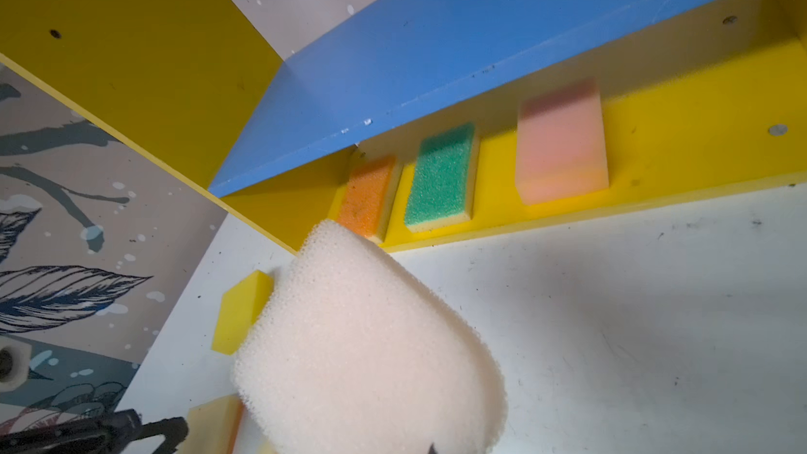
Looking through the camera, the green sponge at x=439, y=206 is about 31.7 cm away.
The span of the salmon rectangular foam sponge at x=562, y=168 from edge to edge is 7.0 cm.
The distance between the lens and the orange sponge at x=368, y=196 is 38.3 cm.
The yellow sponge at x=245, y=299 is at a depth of 42.7 cm.
